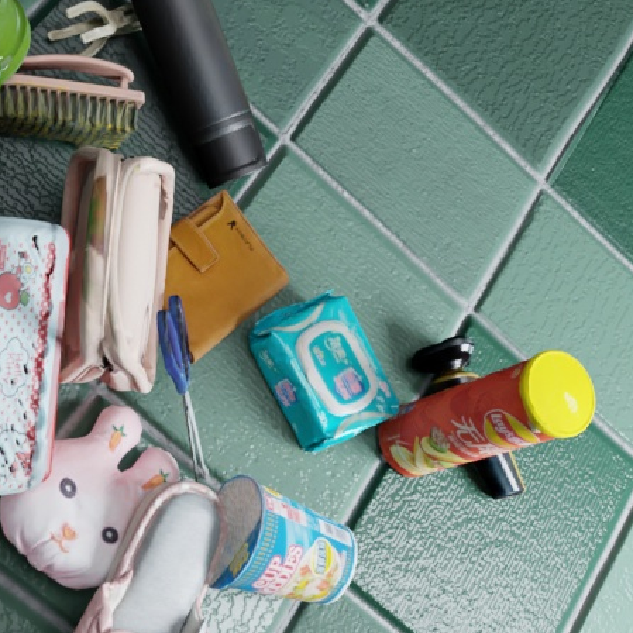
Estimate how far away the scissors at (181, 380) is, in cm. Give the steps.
Edge pixels: (169, 297), (200, 481)
True size parallel to the image plane ≈ 15.4 cm
Size in pixels = sqrt((200 - 169)^2 + (481 - 297)^2) = 187 px
Focal length ≈ 1290 px
Depth = focal length * true size / size in pixels = 1290 * 15.4 / 187 = 106.2 cm
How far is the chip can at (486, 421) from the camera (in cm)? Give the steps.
Edge pixels: (378, 441), (593, 385)
True size parallel to the image plane ≈ 19.0 cm
Size in pixels = sqrt((593 - 378)^2 + (441 - 385)^2) = 222 px
Depth = focal length * true size / size in pixels = 1290 * 19.0 / 222 = 110.4 cm
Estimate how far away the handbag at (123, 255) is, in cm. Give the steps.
Edge pixels: (133, 157), (110, 388)
True size parallel to the image plane ≈ 17.7 cm
Size in pixels = sqrt((133 - 110)^2 + (388 - 157)^2) = 232 px
Depth = focal length * true size / size in pixels = 1290 * 17.7 / 232 = 98.4 cm
